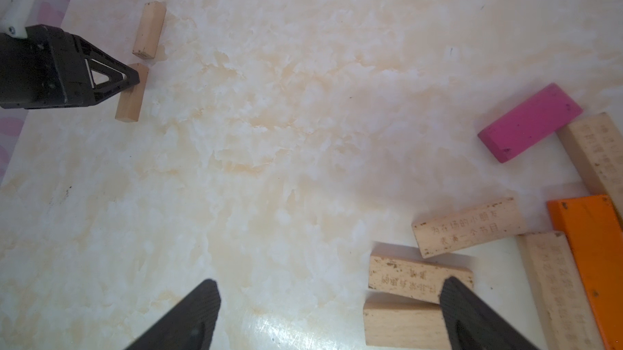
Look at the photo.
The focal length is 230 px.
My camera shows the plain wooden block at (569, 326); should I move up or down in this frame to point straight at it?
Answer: Down
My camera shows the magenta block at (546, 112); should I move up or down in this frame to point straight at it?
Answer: Up
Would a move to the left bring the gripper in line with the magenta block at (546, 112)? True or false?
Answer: False
